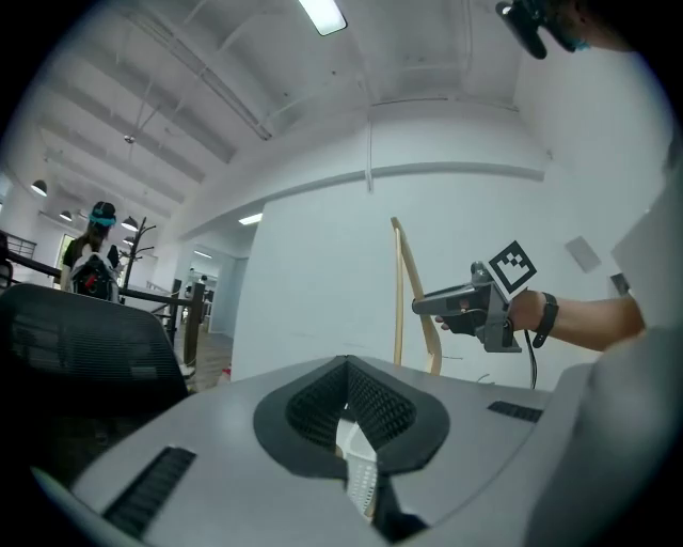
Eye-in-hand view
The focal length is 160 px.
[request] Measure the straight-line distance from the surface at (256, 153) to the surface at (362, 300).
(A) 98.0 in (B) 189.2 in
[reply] (A) 98.0 in
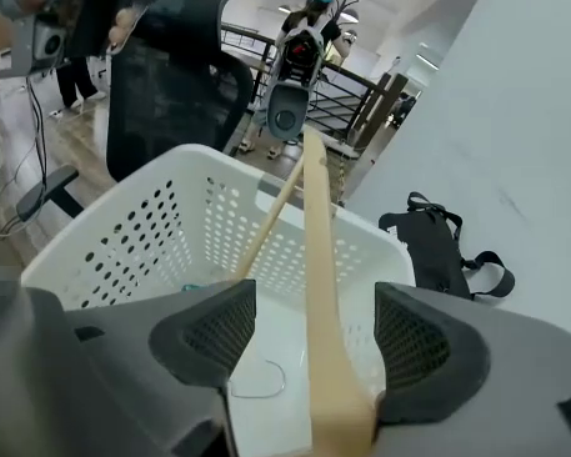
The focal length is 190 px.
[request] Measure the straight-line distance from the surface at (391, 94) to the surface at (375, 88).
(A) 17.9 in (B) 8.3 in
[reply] (B) 8.3 in
